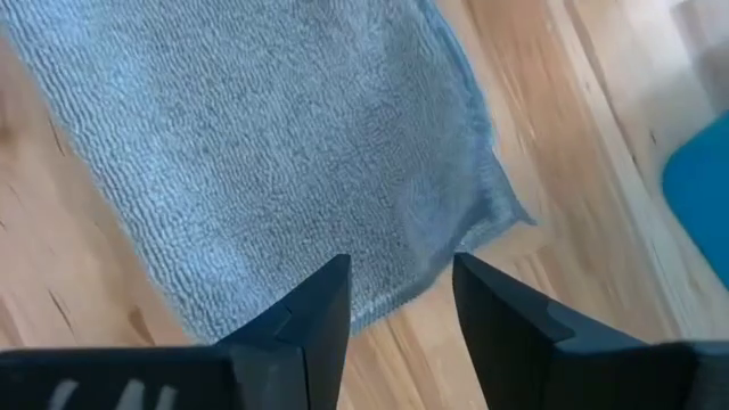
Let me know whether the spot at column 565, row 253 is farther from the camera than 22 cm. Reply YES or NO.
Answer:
NO.
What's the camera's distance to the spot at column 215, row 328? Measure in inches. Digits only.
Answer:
5.9
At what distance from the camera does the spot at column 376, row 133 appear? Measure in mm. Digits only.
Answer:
159
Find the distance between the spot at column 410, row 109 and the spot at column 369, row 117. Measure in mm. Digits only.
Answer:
18
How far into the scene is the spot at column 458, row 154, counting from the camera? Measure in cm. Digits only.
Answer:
16.1
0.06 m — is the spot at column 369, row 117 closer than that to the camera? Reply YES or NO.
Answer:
NO.
